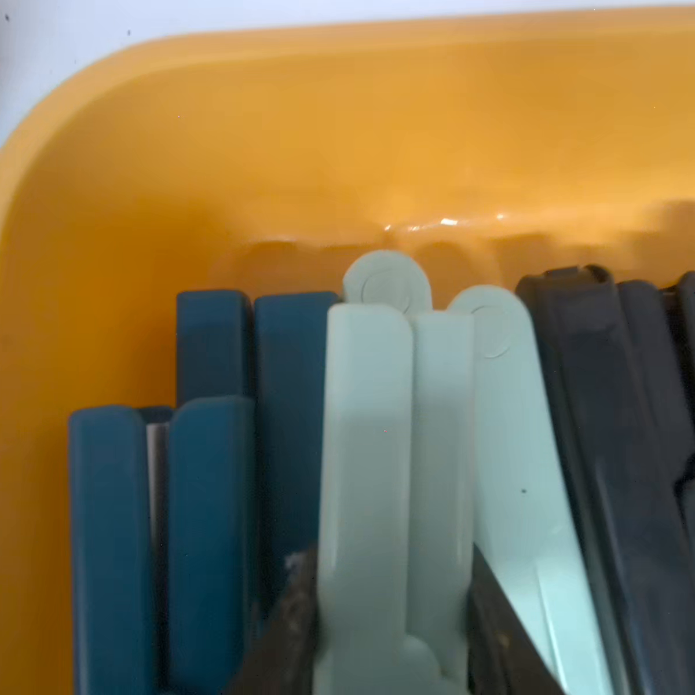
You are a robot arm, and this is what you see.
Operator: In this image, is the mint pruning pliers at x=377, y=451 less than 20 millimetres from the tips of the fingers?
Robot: no
